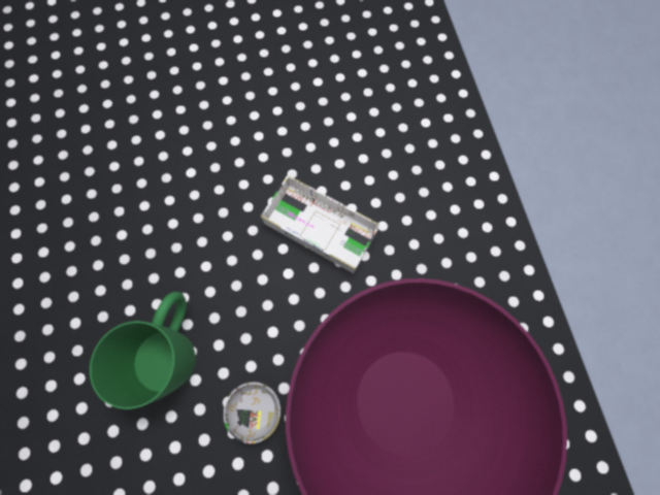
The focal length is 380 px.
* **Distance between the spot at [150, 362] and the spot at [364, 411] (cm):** 22.3 centimeters
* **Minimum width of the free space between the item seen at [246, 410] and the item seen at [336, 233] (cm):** 14.3 centimeters
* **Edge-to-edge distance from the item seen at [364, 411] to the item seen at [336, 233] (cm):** 4.7 centimeters
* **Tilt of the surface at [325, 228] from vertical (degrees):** 90 degrees
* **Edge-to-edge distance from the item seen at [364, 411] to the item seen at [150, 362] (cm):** 10.1 centimeters
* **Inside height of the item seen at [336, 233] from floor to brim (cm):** 2.4 centimeters
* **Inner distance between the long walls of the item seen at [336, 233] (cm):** 5.3 centimeters
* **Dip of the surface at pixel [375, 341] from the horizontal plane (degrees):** 38 degrees
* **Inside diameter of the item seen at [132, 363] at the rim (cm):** 6.9 centimeters
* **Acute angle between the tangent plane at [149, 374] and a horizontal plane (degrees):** 0 degrees
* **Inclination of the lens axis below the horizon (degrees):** 76 degrees
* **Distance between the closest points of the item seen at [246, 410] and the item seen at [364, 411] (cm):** 3.4 centimeters
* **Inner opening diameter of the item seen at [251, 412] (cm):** 5.1 centimeters
